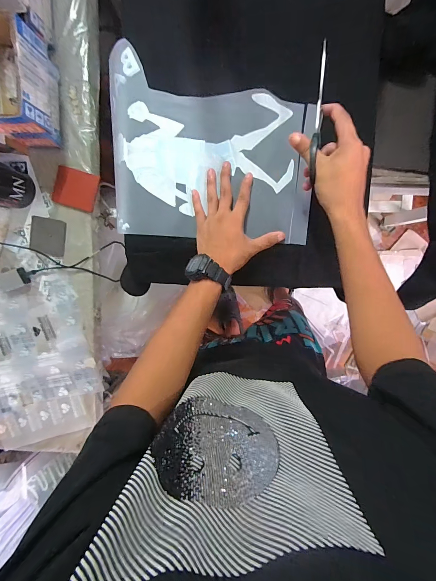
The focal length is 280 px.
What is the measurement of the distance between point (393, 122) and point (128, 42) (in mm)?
485

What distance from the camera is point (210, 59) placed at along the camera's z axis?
17.16 inches

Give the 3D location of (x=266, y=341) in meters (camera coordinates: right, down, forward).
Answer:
(0.111, 0.114, 0.638)

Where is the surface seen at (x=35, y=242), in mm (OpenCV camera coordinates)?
(-408, -108, 643)

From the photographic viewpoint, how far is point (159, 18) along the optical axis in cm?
42.5

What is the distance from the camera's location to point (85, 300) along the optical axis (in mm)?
643

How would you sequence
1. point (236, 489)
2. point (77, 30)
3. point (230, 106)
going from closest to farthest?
point (236, 489) → point (230, 106) → point (77, 30)

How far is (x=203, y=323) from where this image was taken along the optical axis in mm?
390

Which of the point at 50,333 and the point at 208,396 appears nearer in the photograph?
the point at 208,396

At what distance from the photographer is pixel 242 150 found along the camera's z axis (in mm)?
454

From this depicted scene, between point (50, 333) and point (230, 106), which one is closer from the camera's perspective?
point (230, 106)

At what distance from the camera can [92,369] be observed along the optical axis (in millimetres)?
666

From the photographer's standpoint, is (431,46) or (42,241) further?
(42,241)

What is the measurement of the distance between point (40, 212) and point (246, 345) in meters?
0.54

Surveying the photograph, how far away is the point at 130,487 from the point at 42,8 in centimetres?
80.9

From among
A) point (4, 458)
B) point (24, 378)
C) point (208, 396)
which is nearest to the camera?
point (208, 396)

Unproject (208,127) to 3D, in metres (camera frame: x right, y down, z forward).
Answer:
(-0.015, -0.261, 0.449)

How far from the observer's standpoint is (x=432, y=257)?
0.51 meters

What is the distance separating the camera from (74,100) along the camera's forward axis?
593mm

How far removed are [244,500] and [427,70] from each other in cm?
70.7

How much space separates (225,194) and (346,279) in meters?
0.22

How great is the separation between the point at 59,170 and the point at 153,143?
27.9 centimetres

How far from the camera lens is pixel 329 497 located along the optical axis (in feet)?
0.77
